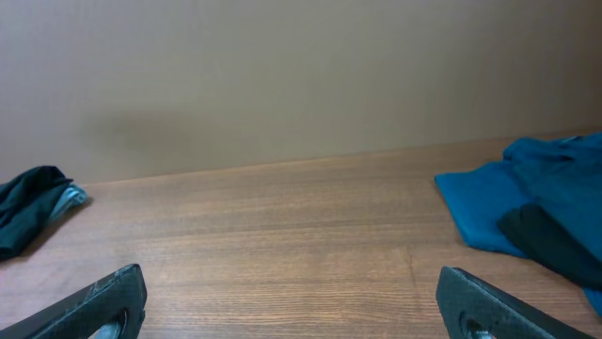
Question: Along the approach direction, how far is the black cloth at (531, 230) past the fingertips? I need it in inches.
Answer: 7.9 in

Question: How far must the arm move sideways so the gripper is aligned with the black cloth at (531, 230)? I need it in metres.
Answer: right by 0.253 m

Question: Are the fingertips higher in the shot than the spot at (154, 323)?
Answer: yes

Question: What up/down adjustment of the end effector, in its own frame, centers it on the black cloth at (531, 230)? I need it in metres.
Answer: down by 0.126 m

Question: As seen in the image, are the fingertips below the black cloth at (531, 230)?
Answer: yes

